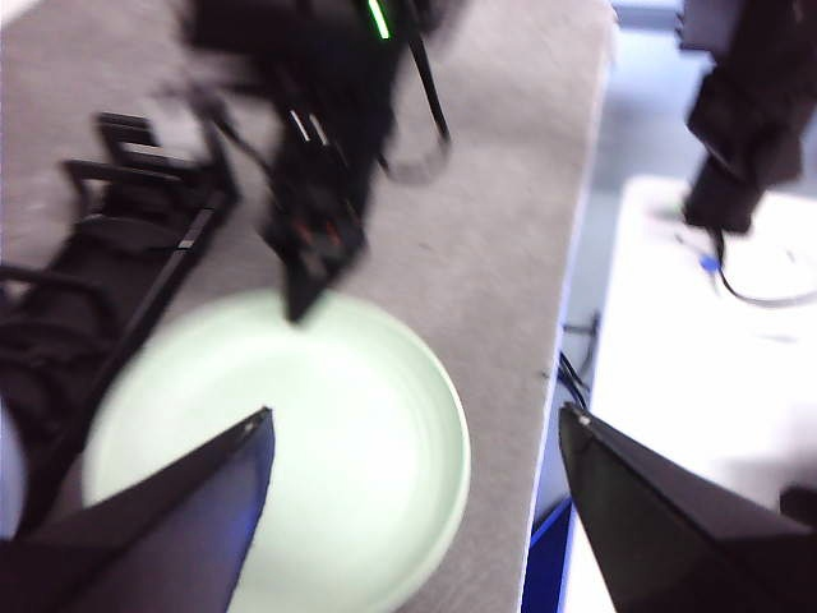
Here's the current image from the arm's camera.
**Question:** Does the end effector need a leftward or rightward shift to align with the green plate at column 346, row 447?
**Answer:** left

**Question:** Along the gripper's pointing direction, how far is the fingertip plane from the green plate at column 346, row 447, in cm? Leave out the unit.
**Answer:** 20.2

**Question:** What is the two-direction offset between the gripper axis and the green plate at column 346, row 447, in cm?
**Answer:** 4.6 left; 14.3 down

